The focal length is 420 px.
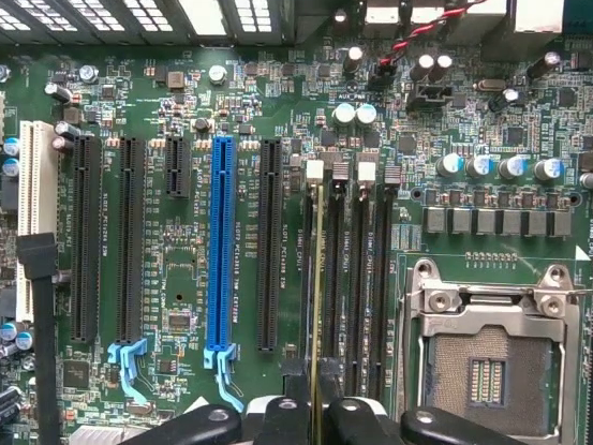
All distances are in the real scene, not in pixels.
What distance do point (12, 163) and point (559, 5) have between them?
0.226m

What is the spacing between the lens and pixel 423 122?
7.28 inches

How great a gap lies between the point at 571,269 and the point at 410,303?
0.071 m

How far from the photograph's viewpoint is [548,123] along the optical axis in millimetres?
185

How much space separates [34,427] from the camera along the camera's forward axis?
0.188m

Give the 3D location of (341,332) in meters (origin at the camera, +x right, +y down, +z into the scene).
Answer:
(0.019, 0.048, 0.184)

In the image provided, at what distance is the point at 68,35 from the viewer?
0.178 meters

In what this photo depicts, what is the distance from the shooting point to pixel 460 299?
7.19 inches

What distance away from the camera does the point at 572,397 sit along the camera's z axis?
18.3 centimetres

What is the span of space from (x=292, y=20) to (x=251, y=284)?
0.110 m

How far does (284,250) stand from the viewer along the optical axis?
0.608 ft

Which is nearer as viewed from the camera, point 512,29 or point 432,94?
point 512,29

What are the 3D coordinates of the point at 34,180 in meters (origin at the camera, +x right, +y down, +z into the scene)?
(-0.110, -0.018, 0.171)

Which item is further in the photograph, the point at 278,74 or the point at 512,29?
the point at 278,74

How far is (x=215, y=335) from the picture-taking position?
0.580 ft

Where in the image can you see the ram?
[316,276]

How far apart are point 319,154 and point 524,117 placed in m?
0.090
